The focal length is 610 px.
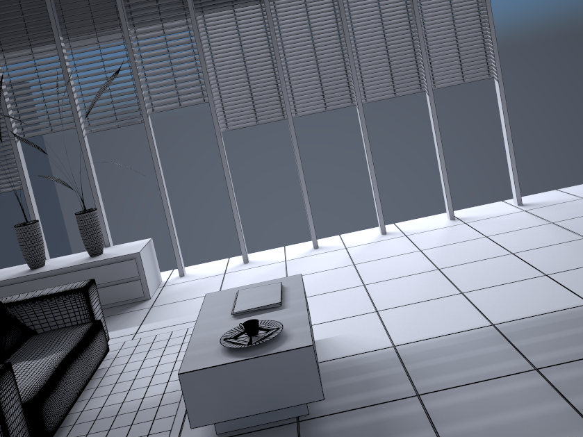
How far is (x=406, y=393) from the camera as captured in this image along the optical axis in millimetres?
3116

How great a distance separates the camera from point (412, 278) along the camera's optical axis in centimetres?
477

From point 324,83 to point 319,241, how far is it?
1.67 m

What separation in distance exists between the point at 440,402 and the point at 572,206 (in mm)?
3598

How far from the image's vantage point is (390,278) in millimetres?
4876

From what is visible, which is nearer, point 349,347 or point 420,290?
point 349,347

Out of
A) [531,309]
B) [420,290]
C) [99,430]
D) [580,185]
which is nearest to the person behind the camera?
[99,430]

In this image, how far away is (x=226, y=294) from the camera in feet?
13.2

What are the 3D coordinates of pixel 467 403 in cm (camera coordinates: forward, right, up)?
(291, 82, -86)

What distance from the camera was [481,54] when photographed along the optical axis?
19.9 feet

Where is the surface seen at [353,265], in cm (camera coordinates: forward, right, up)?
(541, 54, -41)

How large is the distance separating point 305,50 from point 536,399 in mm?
4173

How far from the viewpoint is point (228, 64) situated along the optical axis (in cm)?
600

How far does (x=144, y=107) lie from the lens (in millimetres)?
5949

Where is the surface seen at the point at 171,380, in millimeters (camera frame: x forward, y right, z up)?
(3866, -728, -984)

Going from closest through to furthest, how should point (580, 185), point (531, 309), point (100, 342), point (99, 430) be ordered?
point (99, 430) → point (531, 309) → point (100, 342) → point (580, 185)

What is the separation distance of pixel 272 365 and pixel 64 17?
467 centimetres

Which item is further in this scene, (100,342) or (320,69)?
(320,69)

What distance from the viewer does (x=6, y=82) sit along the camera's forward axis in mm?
5990

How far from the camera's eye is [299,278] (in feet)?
13.2

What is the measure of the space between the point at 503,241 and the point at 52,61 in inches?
179

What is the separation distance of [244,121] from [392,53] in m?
1.65

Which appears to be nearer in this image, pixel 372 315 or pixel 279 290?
pixel 279 290
